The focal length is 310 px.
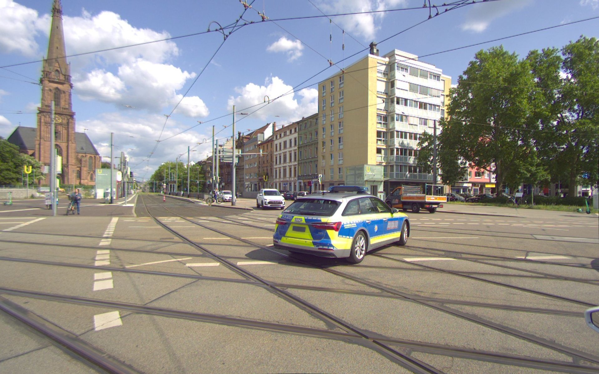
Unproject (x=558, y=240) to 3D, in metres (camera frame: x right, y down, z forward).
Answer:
(7.87, 1.52, 9.41)

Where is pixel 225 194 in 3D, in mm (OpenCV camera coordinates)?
(-9854, 708, 39739)

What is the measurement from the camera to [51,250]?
23.8 feet

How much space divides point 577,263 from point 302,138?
210 ft

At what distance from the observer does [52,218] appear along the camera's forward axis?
14.4 m

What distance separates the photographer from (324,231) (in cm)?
580

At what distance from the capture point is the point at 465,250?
25.5 feet

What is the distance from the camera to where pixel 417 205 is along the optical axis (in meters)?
22.4

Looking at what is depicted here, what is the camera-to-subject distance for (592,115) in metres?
33.4

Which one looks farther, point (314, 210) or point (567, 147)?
point (567, 147)

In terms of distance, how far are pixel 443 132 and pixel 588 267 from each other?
41.6m

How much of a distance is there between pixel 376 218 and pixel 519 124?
1759 inches

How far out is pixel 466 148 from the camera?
1703 inches

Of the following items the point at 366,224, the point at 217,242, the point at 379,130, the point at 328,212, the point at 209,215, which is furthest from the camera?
the point at 379,130

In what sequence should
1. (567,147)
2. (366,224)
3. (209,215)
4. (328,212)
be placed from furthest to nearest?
(567,147), (209,215), (366,224), (328,212)

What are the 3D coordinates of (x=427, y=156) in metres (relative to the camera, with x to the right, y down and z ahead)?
(17.98, -4.45, 43.95)

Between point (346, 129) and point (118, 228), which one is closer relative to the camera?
point (118, 228)

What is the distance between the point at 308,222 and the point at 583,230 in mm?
12428

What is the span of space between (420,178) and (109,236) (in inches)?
2029

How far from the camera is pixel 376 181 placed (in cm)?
3391

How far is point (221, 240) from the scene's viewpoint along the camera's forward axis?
903cm

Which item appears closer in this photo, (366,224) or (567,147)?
(366,224)

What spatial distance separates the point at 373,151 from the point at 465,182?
2401 centimetres
